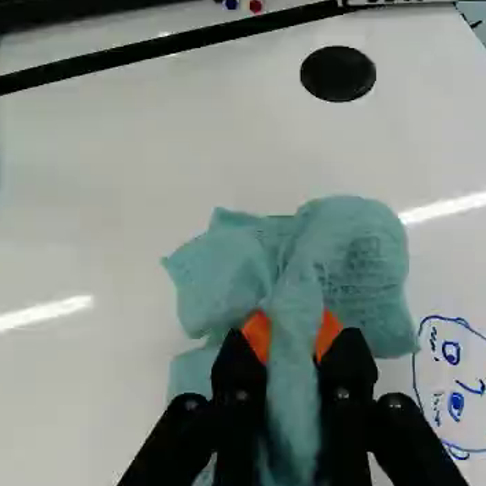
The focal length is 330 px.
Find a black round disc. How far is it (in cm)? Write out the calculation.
Location: (337, 73)
Opposite edges: (301, 74), (375, 74)
Size in the image = 375 - 301 = 74 px
Real size ~ 8.8 cm
Distance = focal length * real size / size in the image = 330 * 8.8 / 74 = 39.2 cm
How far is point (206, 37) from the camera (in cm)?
41.9
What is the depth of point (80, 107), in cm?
37.7
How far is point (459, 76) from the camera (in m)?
0.389
